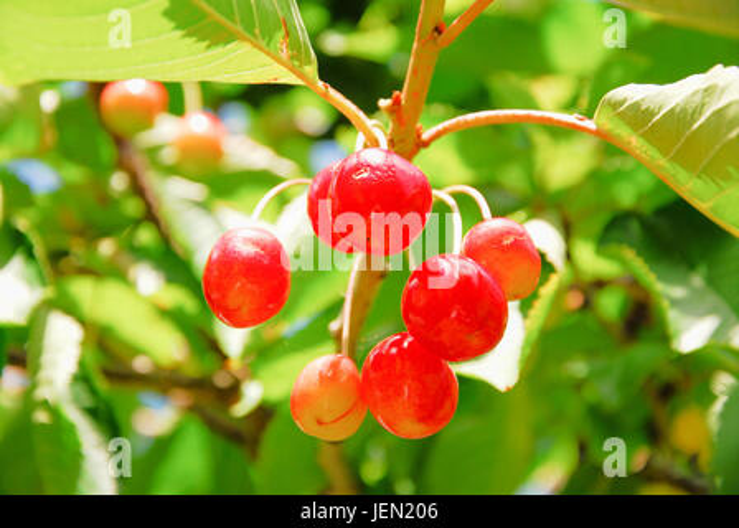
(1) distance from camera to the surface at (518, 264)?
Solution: The depth is 0.244 meters.
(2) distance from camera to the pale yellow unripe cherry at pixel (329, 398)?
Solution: The depth is 0.244 meters.
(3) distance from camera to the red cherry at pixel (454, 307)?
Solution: The depth is 0.227 meters.
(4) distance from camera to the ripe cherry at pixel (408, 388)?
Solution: The depth is 0.234 meters.
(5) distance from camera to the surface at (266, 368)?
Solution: The depth is 0.342 meters.
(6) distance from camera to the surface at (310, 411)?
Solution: The depth is 0.246 meters.
